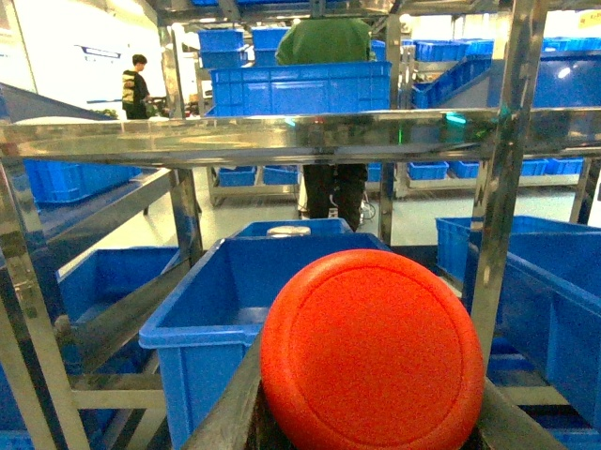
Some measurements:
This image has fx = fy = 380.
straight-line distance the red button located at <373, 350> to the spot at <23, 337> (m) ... 0.735
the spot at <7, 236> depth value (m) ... 0.537
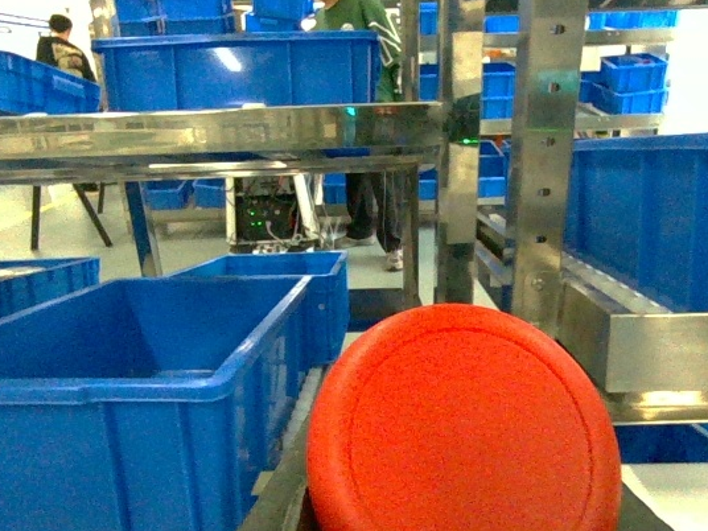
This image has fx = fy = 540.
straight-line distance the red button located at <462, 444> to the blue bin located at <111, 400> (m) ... 0.430
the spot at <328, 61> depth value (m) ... 0.898
